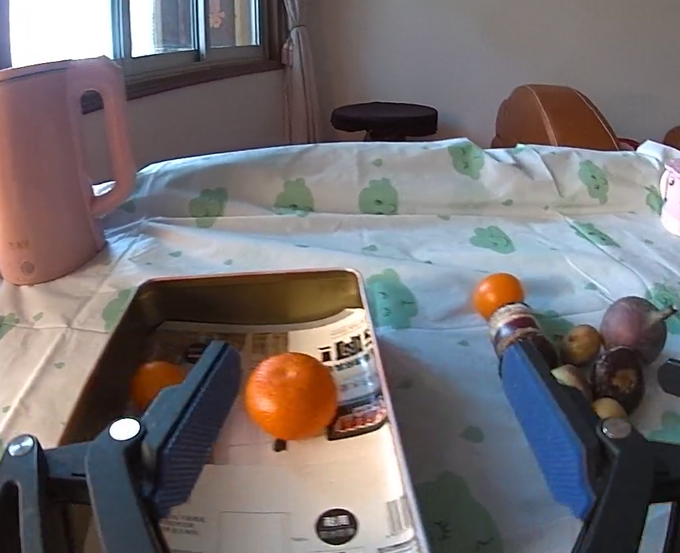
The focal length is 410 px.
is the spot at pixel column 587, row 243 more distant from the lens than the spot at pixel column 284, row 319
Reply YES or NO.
YES
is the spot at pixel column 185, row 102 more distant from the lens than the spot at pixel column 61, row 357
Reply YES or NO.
YES
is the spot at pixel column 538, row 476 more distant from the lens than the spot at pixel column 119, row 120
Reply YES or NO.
NO
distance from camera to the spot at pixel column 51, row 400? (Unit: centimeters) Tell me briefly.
The spot at pixel column 51, row 400 sits about 20 cm away.
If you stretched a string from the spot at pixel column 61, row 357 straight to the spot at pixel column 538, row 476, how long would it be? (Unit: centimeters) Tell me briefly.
approx 31 cm
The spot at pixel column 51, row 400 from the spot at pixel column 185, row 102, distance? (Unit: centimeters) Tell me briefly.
It comes to 155 cm.
